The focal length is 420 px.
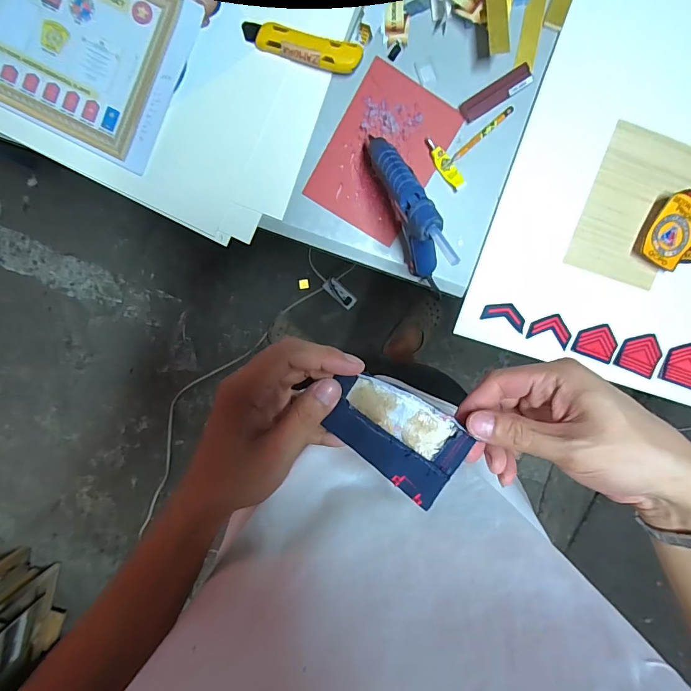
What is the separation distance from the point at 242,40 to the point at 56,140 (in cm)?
26.2

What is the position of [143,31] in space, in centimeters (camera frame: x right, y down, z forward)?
(-24.7, -38.4, 51.3)

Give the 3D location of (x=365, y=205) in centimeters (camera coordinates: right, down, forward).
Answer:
(2.7, -19.1, 57.1)

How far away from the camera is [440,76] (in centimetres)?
55.0

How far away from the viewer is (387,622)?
225mm

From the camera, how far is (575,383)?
0.250 meters

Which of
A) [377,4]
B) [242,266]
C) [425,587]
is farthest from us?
[242,266]

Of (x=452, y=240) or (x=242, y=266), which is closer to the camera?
(x=452, y=240)

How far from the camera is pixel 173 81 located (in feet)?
1.727

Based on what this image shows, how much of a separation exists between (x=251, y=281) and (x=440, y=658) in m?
1.164

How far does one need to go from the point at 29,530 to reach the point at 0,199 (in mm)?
1075

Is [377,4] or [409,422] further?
[377,4]

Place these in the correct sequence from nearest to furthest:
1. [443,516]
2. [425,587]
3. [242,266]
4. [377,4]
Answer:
1. [425,587]
2. [443,516]
3. [377,4]
4. [242,266]

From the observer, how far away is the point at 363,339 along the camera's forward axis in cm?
134.0

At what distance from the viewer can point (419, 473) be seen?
272 mm

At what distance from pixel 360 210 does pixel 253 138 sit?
0.553 feet

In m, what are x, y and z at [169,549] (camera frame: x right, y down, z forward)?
(-0.109, 0.126, 0.259)

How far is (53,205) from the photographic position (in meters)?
1.204

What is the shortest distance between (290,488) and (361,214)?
379 mm

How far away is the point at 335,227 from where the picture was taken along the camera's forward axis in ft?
1.887

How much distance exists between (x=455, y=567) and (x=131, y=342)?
127.0 cm

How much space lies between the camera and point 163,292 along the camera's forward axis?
1276mm

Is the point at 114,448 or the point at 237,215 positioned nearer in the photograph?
the point at 237,215
